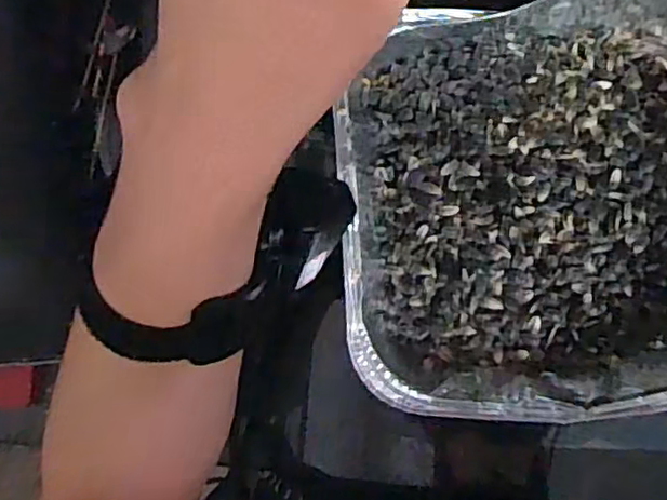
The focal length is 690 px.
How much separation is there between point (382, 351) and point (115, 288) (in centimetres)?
15.6

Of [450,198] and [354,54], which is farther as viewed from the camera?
[450,198]

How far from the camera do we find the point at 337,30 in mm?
185

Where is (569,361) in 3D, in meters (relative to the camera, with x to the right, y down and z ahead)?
(0.120, 0.056, 0.344)

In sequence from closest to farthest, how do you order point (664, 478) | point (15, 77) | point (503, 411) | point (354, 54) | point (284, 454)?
point (354, 54)
point (503, 411)
point (15, 77)
point (664, 478)
point (284, 454)

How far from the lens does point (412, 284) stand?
1.150ft

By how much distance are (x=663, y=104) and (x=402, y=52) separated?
5.48 inches

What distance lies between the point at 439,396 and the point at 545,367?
5.7 centimetres

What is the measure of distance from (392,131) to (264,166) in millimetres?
161

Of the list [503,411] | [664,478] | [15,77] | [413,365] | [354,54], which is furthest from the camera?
[664,478]

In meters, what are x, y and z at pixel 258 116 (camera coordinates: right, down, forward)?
(-0.020, -0.038, 0.193)

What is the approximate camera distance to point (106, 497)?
31.6 centimetres

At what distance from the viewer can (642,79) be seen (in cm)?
34.1

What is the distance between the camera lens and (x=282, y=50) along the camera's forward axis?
0.595 feet

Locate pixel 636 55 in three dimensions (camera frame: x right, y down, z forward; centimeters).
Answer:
(16.0, -10.3, 34.3)

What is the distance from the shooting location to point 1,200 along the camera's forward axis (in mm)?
458

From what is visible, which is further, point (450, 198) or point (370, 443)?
point (370, 443)

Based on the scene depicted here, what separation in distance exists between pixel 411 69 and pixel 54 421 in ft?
0.780

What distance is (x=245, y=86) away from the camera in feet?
0.610

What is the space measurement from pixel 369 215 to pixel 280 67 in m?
0.169

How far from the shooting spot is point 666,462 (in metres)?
0.509

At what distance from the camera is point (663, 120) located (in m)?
0.338
